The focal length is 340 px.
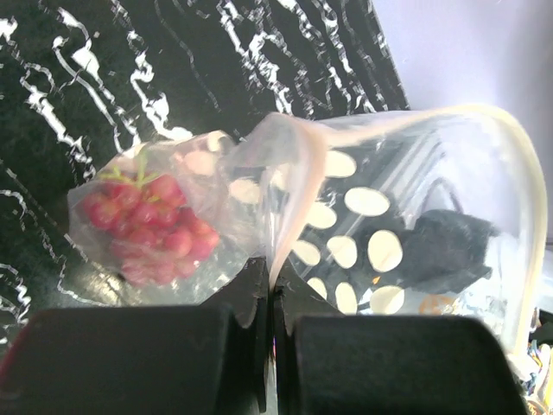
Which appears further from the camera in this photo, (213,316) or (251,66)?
(251,66)

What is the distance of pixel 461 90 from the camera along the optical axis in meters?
0.56

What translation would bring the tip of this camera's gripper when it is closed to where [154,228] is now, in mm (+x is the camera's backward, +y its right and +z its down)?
(-23, -61, -10)

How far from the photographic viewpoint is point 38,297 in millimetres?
228

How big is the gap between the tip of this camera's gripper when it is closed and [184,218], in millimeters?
56

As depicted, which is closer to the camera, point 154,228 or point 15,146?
point 154,228

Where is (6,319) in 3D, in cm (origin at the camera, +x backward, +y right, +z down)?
(-21.6, -17.6, 7.1)

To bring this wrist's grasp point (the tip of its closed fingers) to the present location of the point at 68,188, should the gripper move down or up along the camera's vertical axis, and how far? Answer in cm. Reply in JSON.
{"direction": "up", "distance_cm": 3.5}

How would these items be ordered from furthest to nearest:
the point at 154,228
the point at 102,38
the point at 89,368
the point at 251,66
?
the point at 251,66, the point at 102,38, the point at 154,228, the point at 89,368

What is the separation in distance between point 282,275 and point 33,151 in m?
0.22

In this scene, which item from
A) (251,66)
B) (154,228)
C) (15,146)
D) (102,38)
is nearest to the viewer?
(154,228)

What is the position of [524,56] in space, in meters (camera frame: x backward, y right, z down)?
(-0.484, 0.359, -0.224)

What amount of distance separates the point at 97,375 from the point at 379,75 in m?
0.56

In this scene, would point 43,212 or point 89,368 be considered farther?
point 43,212

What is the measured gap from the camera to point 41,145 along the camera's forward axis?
232mm

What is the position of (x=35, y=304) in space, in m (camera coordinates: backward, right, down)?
(-0.227, -0.165, 0.064)

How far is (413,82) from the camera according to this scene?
1.882 ft

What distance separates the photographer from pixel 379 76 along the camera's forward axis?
1.677 ft

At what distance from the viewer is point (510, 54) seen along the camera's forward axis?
1.616 feet

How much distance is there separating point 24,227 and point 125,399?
0.821ft

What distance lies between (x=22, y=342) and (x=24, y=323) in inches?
9.71

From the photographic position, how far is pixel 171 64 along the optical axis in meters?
0.29

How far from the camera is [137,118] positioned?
275mm

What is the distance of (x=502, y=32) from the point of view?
0.48 metres

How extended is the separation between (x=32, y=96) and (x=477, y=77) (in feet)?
1.95

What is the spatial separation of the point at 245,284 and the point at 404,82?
567 millimetres

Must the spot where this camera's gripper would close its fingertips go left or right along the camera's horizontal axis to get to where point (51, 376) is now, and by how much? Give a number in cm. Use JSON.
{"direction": "left", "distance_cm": 1.9}
